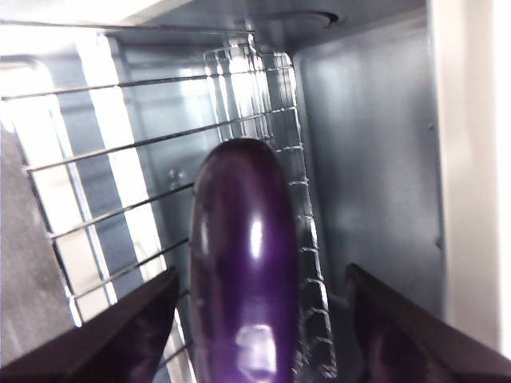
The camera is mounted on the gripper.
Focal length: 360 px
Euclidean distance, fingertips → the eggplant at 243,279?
About 0.012 meters from the eggplant at 243,279.
